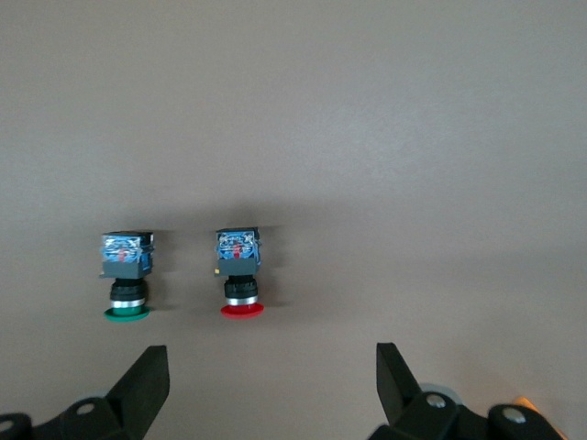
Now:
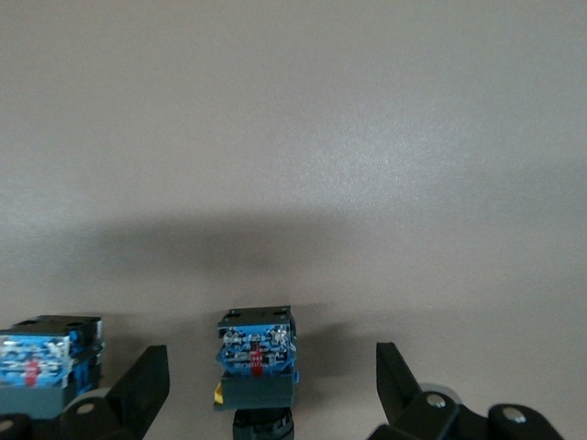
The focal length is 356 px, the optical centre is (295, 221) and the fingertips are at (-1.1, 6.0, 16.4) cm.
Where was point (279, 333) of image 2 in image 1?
[248, 236]
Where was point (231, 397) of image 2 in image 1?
[223, 270]
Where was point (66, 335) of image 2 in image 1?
[138, 236]
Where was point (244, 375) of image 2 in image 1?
[230, 258]
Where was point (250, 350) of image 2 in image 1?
[233, 244]
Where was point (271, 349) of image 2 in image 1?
[244, 244]
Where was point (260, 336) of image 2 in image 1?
[238, 238]
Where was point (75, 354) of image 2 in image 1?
[142, 247]
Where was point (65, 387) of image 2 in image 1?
[138, 263]
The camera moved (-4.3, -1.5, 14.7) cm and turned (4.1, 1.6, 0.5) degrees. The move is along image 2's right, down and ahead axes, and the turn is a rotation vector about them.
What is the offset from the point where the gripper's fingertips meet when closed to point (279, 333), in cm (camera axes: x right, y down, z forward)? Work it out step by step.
In image 1: (248, 236)
Lens distortion: small
With the camera's turn undone = (248, 236) rotated by (-4.1, -1.6, -0.5) degrees = (238, 262)
Disparity in y = 262 - 333 = -71 px
Pixels from centre = 262 - 221 = 41 px
Depth = (focal length × move down - pixels from centre × move ahead) / disparity = (356 × (-1.5) - 41 × 14.7) / (-71) = (-534 - 602.7) / (-71) = -1136.7 / (-71) = 16.0 cm
Right of the camera = (x - centre x) × depth / focal length = (279 - 295) × 16.0 / 356 = -0.7 cm
Down from the camera = (y - centre y) × depth / focal length = (333 - 221) × 16.0 / 356 = 5.0 cm
Offset = (right, down, depth) - fingertips = (-0.7, 5.0, 16.0) - (-1.1, 6.0, 16.4) = (0.4, -1.0, -0.4) cm
Would the fingertips close on that exact spot? yes
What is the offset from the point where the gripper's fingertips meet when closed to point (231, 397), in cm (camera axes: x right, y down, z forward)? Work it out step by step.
In image 1: (223, 270)
Lens distortion: small
With the camera's turn undone = (223, 270) rotated by (-4.1, -1.6, -0.5) degrees = (212, 297)
Disparity in y = 297 - 397 = -100 px
Pixels from centre = 297 - 221 = 76 px
Depth = (focal length × move down - pixels from centre × move ahead) / disparity = (356 × (-1.5) - 76 × 14.7) / (-100) = (-534 - 1117.2) / (-100) = -1651.2 / (-100) = 16.5 cm
Right of the camera = (x - centre x) × depth / focal length = (231 - 295) × 16.5 / 356 = -3.0 cm
Down from the camera = (y - centre y) × depth / focal length = (397 - 221) × 16.5 / 356 = 8.2 cm
Offset = (right, down, depth) - fingertips = (-3.0, 8.2, 16.5) - (-1.1, 6.0, 16.4) = (-1.9, 2.2, 0.1) cm
Would the fingertips close on that exact spot? no
